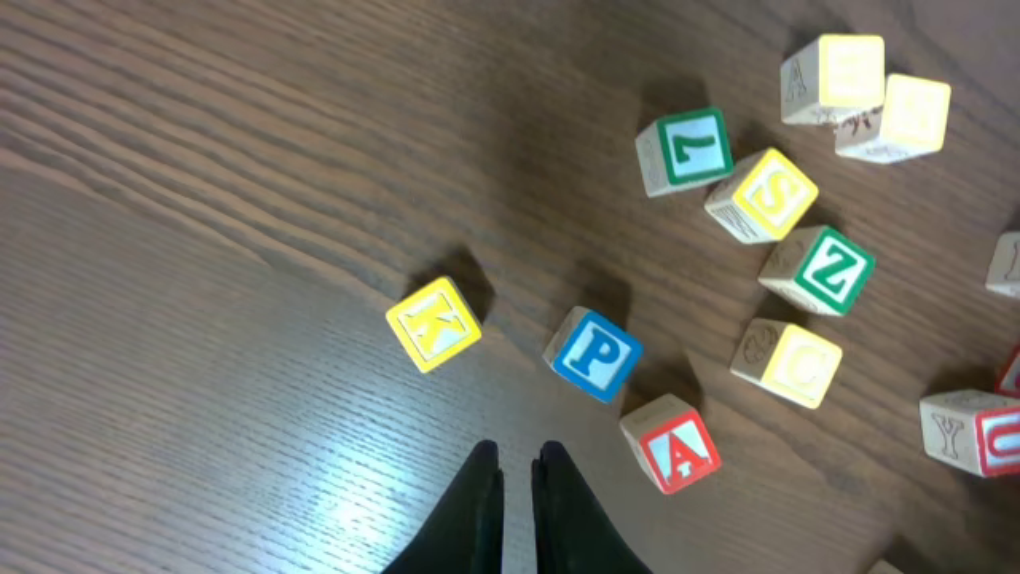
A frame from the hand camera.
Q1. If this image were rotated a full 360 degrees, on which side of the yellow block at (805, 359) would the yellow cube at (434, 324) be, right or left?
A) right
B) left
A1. B

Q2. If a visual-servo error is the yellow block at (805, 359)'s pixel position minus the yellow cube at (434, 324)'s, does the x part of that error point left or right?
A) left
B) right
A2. B

